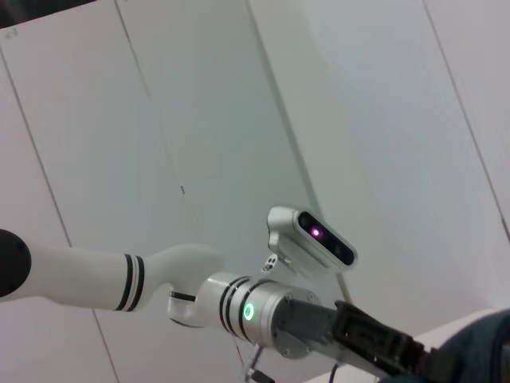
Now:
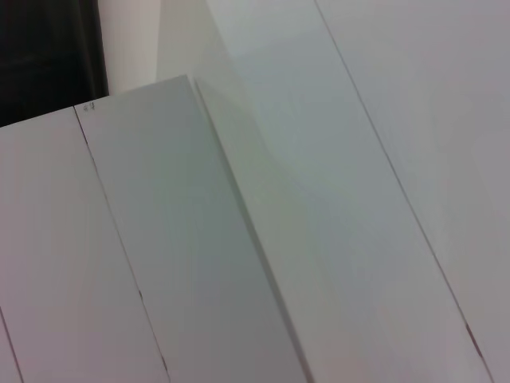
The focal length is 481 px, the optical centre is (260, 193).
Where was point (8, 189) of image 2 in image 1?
[56, 77]
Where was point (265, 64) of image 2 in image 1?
out of view
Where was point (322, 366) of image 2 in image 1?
hidden
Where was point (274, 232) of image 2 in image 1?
[316, 130]
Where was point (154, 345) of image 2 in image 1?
[195, 231]
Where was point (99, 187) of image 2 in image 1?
[143, 79]
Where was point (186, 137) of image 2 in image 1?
[230, 31]
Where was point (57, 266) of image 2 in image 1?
[105, 154]
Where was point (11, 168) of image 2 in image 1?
[58, 56]
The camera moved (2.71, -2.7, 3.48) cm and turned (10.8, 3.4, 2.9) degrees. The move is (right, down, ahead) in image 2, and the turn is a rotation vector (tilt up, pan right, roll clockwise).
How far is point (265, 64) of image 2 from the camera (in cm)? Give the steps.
Match in image 1: out of view, so can't triangulate
Estimated depth ~ 85.2 cm
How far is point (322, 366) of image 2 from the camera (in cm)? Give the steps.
Match in image 1: hidden, so can't triangulate
Estimated depth ~ 105.5 cm
